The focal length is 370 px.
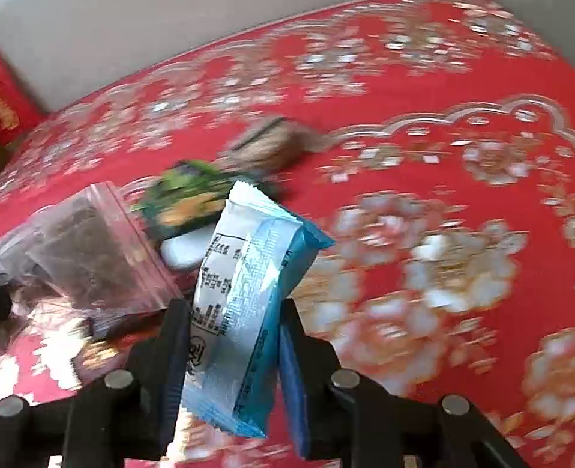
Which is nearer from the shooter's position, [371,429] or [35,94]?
[371,429]

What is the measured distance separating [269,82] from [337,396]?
1.172 ft

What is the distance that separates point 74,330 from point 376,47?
15.64 inches

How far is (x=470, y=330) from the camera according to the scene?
169mm

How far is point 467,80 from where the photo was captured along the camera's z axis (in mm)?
279

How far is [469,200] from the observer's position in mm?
214

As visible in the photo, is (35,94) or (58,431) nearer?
(58,431)

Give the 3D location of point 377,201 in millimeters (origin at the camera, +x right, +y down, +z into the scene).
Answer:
(59, -20, 237)

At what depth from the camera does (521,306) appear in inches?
6.48

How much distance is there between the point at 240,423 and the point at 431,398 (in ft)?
0.318

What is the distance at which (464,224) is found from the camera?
0.674 ft

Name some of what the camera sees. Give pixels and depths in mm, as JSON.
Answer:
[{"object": "blue-and-white snack packet", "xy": [246, 288], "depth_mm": 114}]

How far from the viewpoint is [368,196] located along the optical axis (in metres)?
0.242

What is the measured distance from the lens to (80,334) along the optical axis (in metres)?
0.241

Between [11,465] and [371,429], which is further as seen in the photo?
[371,429]

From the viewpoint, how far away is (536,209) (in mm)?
192

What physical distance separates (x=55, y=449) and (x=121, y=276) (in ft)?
0.358

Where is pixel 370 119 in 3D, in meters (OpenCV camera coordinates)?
(0.070, -0.091, 0.287)
